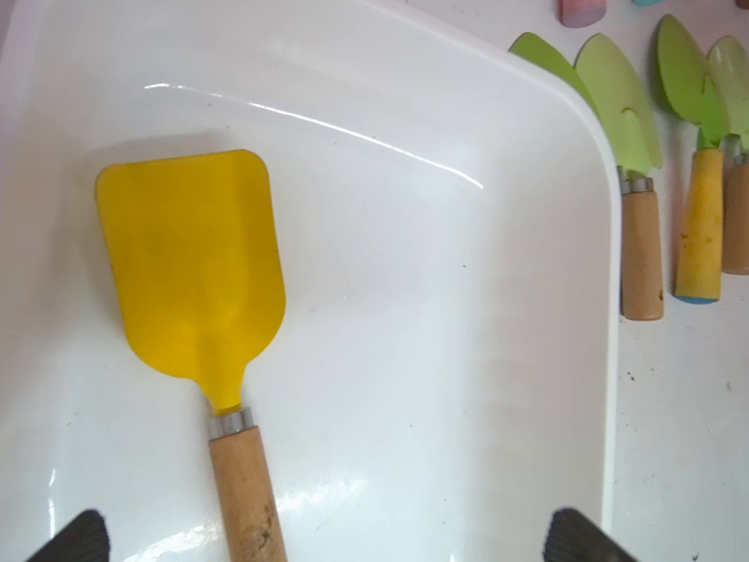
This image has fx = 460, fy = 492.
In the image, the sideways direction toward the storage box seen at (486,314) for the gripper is right.
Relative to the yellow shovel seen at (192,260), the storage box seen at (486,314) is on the right in the image.
